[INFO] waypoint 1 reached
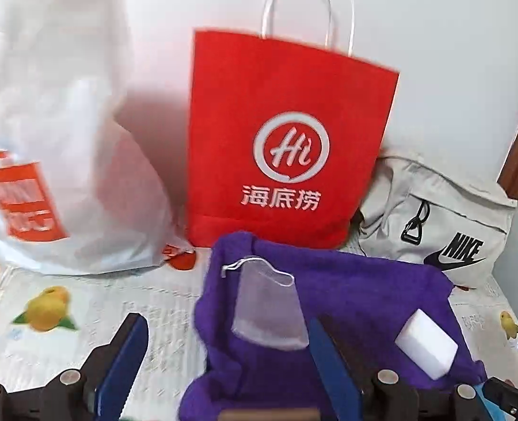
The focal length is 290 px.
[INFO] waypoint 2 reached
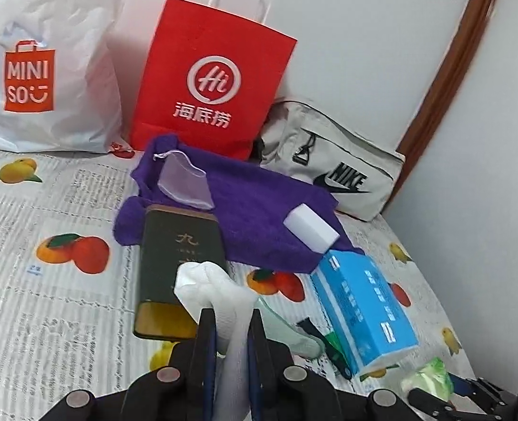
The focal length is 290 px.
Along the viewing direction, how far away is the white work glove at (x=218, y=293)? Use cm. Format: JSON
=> {"result_cm": 13}
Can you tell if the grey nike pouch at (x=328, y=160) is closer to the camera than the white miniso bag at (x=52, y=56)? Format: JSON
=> {"result": false}
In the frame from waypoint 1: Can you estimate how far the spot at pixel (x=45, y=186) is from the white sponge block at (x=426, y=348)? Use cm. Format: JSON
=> {"result_cm": 43}
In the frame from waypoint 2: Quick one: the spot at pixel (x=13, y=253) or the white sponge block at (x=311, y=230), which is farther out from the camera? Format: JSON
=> {"result": "white sponge block at (x=311, y=230)"}
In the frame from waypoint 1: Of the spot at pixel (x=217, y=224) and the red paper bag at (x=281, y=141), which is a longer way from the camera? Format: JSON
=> {"result": "spot at pixel (x=217, y=224)"}
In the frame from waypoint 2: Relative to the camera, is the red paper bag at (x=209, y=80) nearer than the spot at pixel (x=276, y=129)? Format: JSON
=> {"result": true}
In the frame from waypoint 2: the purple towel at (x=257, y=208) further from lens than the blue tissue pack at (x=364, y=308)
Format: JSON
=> {"result": true}
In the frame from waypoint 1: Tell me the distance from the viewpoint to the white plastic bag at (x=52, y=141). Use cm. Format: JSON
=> {"result_cm": 19}
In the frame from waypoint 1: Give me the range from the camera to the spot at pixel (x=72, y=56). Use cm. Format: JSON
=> {"result_cm": 16}
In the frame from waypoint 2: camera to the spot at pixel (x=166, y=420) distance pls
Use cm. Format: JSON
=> {"result_cm": 6}
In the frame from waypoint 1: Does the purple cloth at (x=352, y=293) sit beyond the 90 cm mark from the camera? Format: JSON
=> {"result": false}
